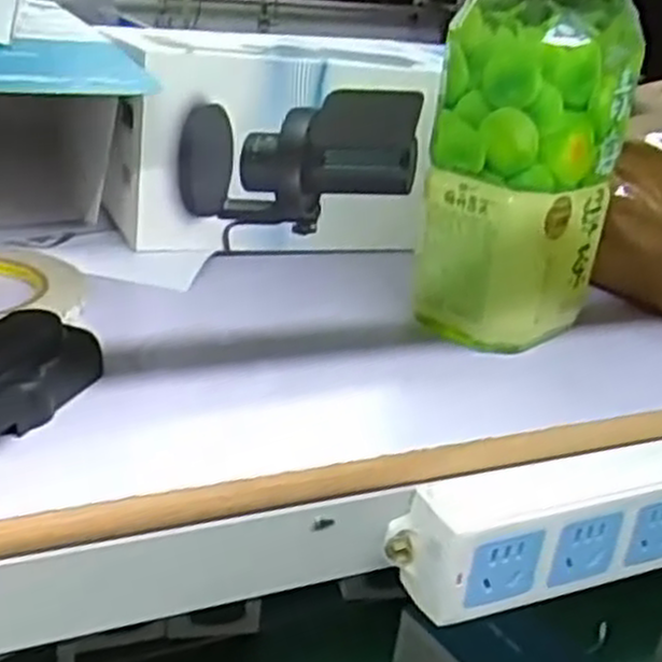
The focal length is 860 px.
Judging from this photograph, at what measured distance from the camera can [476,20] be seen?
0.400m

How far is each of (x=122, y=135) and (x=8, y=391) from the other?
22.9 cm

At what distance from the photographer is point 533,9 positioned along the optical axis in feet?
1.249

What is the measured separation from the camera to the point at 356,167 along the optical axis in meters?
0.535

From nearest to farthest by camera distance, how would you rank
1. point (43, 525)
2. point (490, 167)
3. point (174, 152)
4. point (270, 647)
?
point (43, 525) < point (490, 167) < point (174, 152) < point (270, 647)

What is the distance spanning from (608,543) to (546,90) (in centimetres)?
19.8

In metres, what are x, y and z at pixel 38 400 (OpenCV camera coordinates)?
(-0.114, 0.027, 0.330)

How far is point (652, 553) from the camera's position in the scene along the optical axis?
15.28 inches

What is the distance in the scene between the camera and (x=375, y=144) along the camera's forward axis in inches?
21.14

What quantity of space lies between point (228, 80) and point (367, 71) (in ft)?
0.280

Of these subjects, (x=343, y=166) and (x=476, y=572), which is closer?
(x=476, y=572)

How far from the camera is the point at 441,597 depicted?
34.5 cm

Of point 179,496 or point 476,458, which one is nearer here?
point 179,496

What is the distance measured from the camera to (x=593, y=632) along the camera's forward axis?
44.63 inches

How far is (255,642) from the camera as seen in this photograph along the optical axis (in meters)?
1.032

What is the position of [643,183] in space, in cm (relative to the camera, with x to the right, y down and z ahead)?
(18.4, -8.7, 51.6)

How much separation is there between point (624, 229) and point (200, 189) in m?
0.258

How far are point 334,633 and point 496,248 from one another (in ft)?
2.291

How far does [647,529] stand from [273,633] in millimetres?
729

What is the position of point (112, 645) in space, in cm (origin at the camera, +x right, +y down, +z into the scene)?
(-26.7, 38.4, 103.7)

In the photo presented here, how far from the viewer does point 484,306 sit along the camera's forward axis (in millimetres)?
428

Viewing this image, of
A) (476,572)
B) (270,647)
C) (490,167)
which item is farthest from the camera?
(270,647)

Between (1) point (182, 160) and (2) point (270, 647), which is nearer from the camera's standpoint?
(1) point (182, 160)
